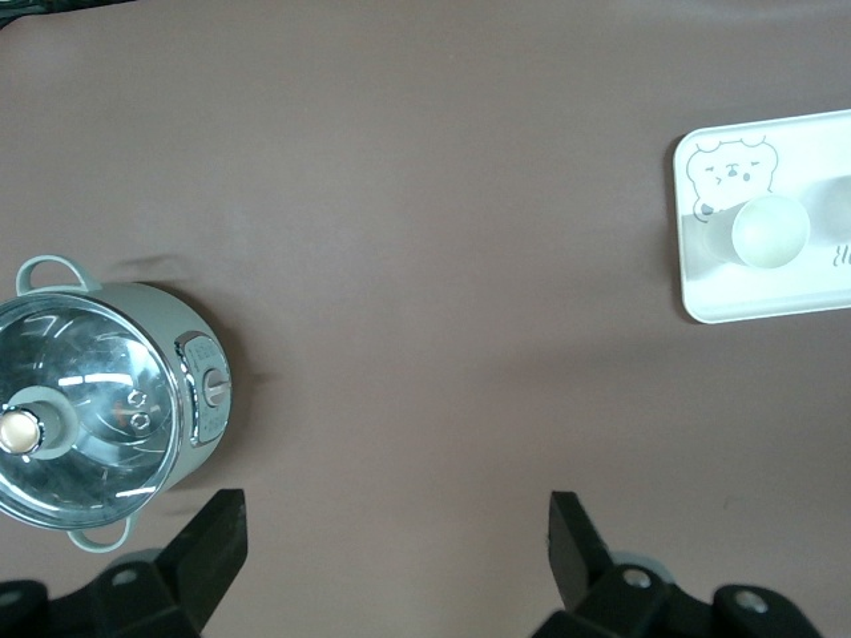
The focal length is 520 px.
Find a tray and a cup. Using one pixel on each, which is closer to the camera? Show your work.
Tray: at (745, 299), depth ~ 60.0 cm
Cup: at (770, 230), depth ~ 52.7 cm
Comparison: 52.7 < 60.0
Closer to the camera: cup
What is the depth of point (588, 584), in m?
0.11
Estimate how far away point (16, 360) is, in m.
0.52
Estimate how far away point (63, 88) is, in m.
0.60
